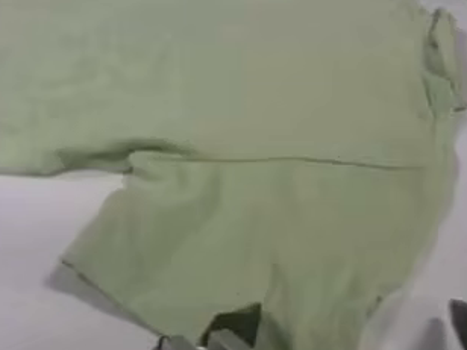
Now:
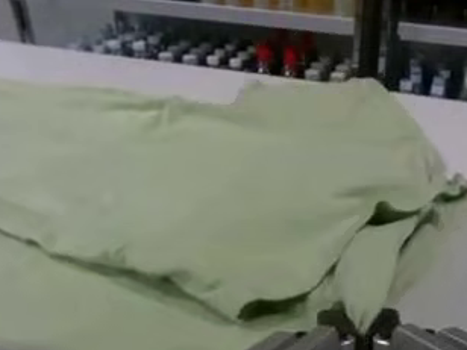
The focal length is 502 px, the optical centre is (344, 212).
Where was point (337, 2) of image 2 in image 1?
out of view
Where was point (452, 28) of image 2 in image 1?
out of view
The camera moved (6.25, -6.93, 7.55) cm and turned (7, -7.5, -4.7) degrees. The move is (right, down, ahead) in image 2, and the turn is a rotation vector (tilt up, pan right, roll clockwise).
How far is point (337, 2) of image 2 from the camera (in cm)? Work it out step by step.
Same point in image 1: out of view, so can't triangulate
Depth by eye ≈ 125.1 cm
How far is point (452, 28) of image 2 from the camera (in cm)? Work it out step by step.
Same point in image 1: out of view, so can't triangulate
Depth by eye ≈ 119.8 cm
